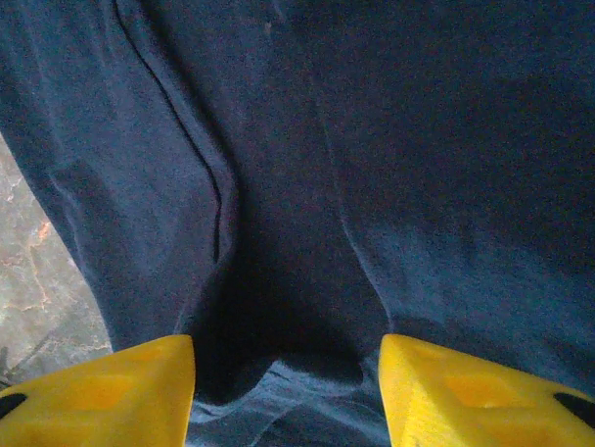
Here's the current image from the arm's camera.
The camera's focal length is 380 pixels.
- In the gripper frame, how far must I translate up or down so I'm aligned with the navy garment at (283, 170)?
- up by 3 cm
- Tell me the along-axis distance from the gripper's tips to the navy garment at (283, 170).
- 5 cm
